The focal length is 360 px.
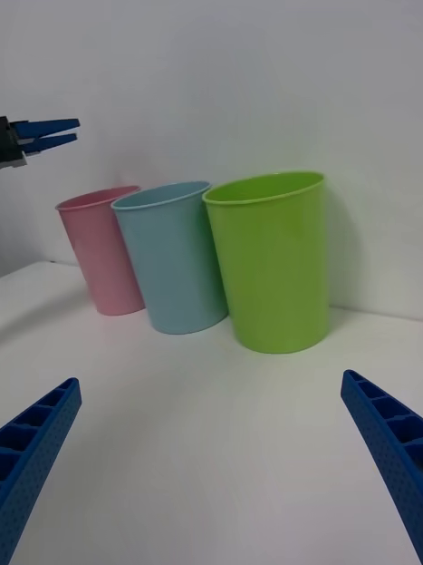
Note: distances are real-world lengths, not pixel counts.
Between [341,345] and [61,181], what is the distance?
0.766 meters

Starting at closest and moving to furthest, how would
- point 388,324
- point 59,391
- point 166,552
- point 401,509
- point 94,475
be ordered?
1. point 401,509
2. point 59,391
3. point 166,552
4. point 94,475
5. point 388,324

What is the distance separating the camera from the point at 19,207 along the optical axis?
1.087 metres

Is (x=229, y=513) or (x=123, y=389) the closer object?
(x=229, y=513)

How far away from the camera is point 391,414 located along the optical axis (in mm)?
125

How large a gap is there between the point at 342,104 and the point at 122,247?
1.342 ft

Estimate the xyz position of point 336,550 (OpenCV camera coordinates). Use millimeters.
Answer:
(99, 211, 278)

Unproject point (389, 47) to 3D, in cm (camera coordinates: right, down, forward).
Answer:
(20.0, -26.4, 39.7)

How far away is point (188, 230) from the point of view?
1.696 feet

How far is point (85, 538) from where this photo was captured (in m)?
0.320

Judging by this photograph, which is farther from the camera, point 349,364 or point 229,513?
point 349,364

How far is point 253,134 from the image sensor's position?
0.546 m

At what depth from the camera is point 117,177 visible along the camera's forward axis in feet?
2.487

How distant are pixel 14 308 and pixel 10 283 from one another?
0.210 m

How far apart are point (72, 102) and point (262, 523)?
804mm

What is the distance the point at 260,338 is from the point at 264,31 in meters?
0.415

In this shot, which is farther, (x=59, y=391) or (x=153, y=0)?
(x=153, y=0)

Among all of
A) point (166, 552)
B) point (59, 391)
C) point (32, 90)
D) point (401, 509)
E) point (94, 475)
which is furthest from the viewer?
point (32, 90)

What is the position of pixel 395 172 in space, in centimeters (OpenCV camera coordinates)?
(23.4, -14.0, 45.2)

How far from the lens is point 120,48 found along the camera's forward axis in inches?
24.22

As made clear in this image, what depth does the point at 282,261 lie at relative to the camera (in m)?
0.440

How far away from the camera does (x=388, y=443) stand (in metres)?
0.109

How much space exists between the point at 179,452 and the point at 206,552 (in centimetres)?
10.5
